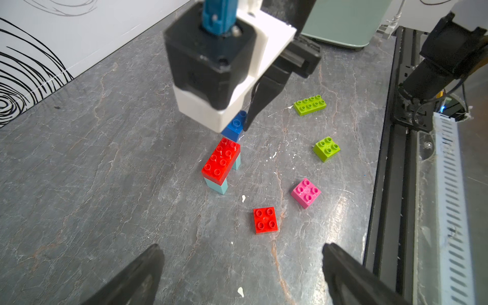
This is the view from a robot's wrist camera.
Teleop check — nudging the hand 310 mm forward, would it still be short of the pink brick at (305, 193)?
No.
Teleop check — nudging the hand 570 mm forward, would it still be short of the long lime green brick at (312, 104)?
No.
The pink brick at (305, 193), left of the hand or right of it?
Right, I think.
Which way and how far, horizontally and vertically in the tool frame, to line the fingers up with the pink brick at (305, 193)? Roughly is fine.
Shift 4 in right and 3 in down.
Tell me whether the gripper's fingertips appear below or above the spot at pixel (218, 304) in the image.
The gripper's fingertips appear above the spot at pixel (218, 304) in the image.
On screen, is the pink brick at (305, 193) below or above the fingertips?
The pink brick at (305, 193) appears above the fingertips in the picture.
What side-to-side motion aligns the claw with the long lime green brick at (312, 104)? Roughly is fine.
That's 6 in right.
